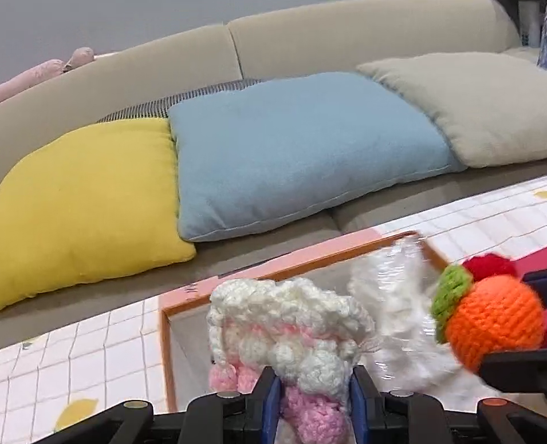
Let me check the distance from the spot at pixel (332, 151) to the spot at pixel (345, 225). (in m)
0.113
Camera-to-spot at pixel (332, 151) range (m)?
0.584
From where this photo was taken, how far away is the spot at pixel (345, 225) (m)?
0.620
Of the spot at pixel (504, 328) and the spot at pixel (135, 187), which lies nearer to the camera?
spot at pixel (504, 328)
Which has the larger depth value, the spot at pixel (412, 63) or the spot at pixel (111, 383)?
spot at pixel (412, 63)
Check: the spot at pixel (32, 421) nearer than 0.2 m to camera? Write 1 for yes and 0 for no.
0
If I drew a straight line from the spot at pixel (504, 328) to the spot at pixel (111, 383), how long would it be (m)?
0.397
